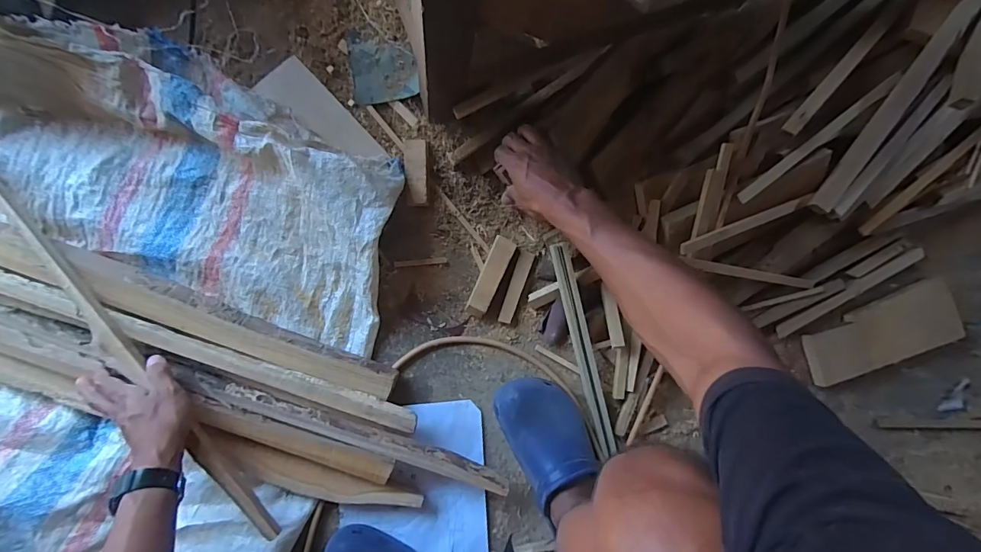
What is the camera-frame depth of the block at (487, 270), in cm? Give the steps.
Opposite edges: (508, 239), (472, 315)
Physical size parallel to the image plane ≈ 12.4 cm
Size in pixels = sqrt((508 - 472)^2 + (315 - 239)^2) = 84 px
Focal length ≈ 430 px
Depth = focal length * physical size / size in pixels = 430 * 12.4 / 84 = 63.5 cm
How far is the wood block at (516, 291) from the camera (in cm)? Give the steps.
Opposite edges: (528, 252), (504, 324)
Physical size parallel to the image plane ≈ 11.3 cm
Size in pixels = sqrt((528 - 504)^2 + (324 - 252)^2) = 76 px
Depth = focal length * physical size / size in pixels = 430 * 11.3 / 76 = 63.9 cm
